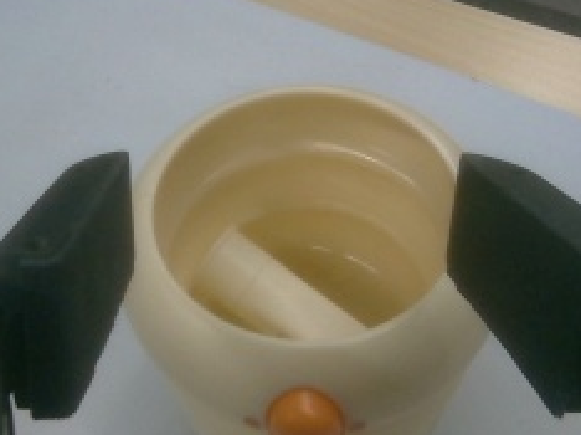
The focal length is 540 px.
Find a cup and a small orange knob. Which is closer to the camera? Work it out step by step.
Cup: at (291, 247), depth ≈ 20.2 cm
Small orange knob: at (304, 416), depth ≈ 11.2 cm
Depths: 11.2 < 20.2
Answer: small orange knob
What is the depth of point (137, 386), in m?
0.211
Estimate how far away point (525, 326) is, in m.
0.077
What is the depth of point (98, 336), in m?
0.079
